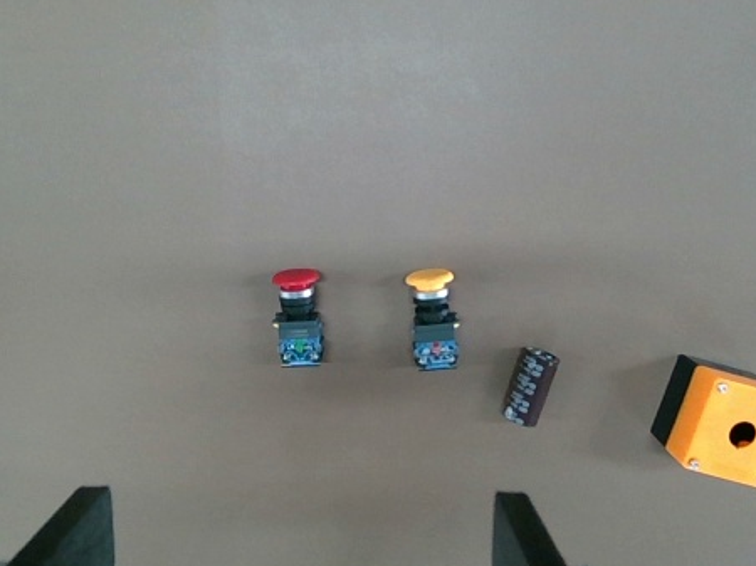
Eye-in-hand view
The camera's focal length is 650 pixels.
If a robot that mixes up left and right were told to grab the one on the left in this view, which of the red-capped button at (293, 277) or the yellow button at (427, 277) would it grab?
Answer: the yellow button
If the yellow button at (427, 277) were spun around to face directly away from the red-capped button at (293, 277), which side of the picture would it be facing, right or left?
Answer: right
